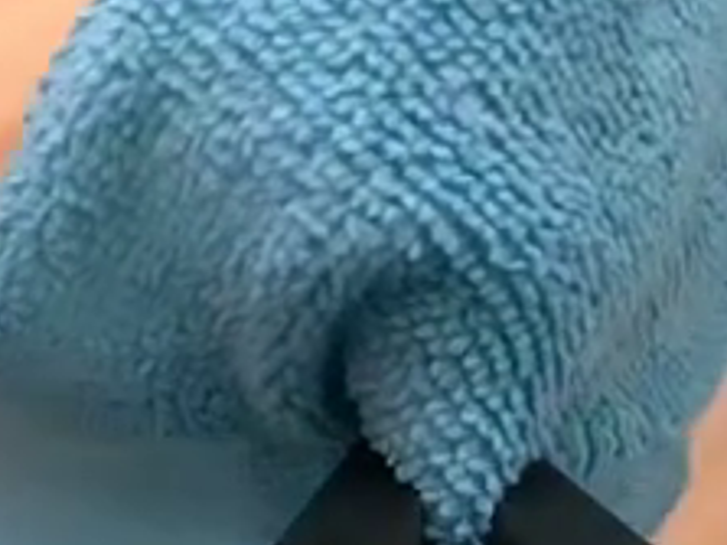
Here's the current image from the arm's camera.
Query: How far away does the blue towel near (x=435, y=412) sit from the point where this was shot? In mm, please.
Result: 92 millimetres.
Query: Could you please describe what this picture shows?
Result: A close-up of a blue looped-fabric cloth being pinched between two dark gripper fingers, with an orange-toned surface behind it.
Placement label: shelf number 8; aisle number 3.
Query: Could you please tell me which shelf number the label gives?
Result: The label gives shelf number 8.
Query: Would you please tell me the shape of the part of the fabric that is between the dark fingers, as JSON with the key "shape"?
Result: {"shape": "a narrow, bunched-up fold"}
